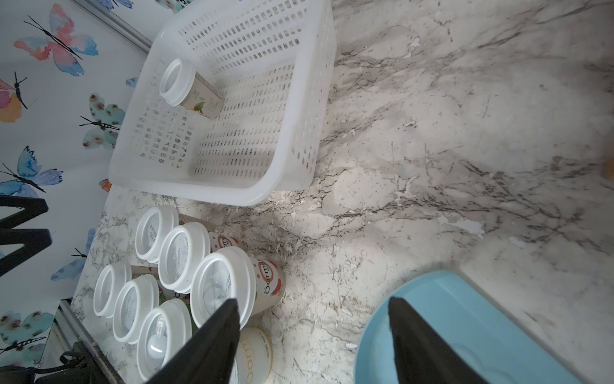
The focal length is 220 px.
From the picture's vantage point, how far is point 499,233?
0.537 ft

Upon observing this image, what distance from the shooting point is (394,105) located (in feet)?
0.763

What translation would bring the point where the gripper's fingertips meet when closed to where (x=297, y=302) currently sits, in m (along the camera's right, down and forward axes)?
(-0.013, 0.063, 0.139)

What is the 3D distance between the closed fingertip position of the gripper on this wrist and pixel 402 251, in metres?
0.130

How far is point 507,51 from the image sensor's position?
190mm

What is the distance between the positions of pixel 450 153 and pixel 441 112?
41mm

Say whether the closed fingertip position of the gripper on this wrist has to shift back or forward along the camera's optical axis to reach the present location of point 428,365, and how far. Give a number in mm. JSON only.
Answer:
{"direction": "back", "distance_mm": 27}

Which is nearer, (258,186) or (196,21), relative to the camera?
(258,186)

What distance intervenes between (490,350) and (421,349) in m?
0.130

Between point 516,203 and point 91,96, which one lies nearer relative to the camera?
point 516,203

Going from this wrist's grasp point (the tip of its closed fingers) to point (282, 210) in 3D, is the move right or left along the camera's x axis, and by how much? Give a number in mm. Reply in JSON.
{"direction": "left", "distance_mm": 34}

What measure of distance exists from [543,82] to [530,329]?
175 millimetres

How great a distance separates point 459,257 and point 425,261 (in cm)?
2.5

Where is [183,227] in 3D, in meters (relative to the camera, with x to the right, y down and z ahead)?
(-0.136, 0.038, 0.235)

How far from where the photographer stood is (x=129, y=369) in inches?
14.28

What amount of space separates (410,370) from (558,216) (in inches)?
6.42

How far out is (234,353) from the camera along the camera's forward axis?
95 mm

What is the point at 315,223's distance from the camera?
0.246 m

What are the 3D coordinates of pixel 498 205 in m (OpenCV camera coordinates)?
(0.148, 0.011, 0.168)

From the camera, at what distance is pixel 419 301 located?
173 millimetres

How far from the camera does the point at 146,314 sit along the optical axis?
247mm

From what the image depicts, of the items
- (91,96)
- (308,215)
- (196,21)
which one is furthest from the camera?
(91,96)

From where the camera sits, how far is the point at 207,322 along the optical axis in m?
0.079

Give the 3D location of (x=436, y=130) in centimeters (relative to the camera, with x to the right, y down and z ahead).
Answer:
(12.2, -5.3, 20.4)

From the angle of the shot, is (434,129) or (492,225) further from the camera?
(434,129)

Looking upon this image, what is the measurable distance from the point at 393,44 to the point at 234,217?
0.293 meters

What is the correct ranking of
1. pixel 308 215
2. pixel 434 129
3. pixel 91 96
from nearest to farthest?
pixel 434 129 → pixel 308 215 → pixel 91 96
